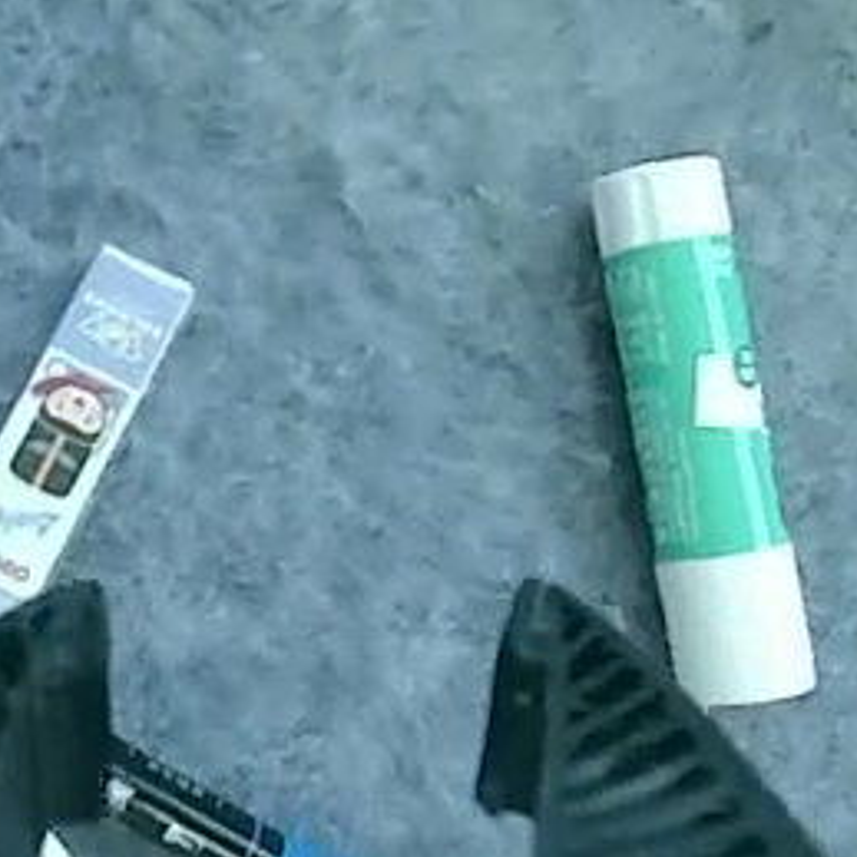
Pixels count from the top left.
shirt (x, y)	shirt not visible
object width the green glue stick	1.9 cm
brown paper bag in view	no
